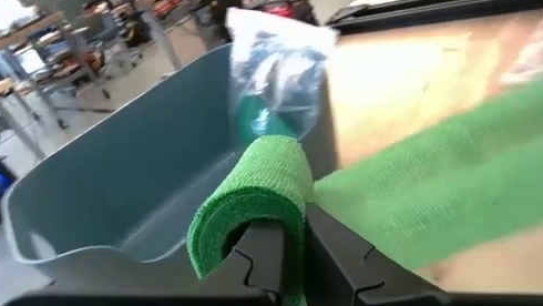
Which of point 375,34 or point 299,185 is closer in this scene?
point 299,185

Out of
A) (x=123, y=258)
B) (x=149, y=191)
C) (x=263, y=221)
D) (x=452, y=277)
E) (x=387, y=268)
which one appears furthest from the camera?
(x=149, y=191)

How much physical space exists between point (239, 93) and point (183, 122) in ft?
0.27

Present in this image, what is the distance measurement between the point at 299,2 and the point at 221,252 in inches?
110.48

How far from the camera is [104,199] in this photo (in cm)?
35.7

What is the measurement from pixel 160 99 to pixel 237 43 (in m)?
0.10

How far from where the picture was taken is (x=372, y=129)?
1.289ft

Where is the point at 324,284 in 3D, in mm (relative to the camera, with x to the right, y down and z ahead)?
(11, 27, 74)

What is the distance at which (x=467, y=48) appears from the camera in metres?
0.46

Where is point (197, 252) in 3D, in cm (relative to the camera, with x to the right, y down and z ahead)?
(-2.0, 2.6, 9.5)

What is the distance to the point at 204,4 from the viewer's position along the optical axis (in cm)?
356.5

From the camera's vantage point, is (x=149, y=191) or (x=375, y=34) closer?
(x=149, y=191)

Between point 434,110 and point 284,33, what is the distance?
0.18 meters

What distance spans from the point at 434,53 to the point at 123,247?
1.458 feet

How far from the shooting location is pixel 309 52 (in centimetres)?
28.0

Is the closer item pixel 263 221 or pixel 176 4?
pixel 263 221

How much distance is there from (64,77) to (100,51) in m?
0.49

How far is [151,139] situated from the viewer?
38.0 centimetres

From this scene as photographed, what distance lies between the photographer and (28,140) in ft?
9.60

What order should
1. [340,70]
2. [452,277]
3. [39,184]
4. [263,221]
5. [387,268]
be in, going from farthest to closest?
1. [340,70]
2. [39,184]
3. [452,277]
4. [263,221]
5. [387,268]

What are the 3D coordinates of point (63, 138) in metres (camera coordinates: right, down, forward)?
(-2.015, -0.146, 3.379)

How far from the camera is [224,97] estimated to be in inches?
16.57

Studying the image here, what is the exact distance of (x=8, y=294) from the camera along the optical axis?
183.4cm
